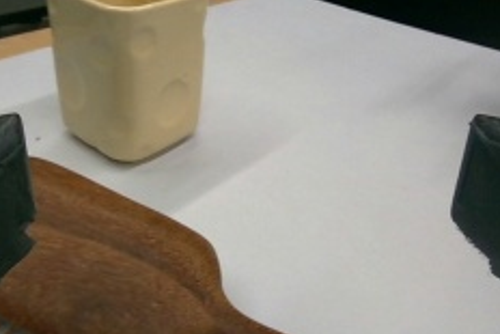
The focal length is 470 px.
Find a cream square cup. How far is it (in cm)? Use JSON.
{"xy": [126, 57], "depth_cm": 27.1}
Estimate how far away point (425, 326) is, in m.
0.232
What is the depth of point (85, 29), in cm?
27.6
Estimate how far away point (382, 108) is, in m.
0.425
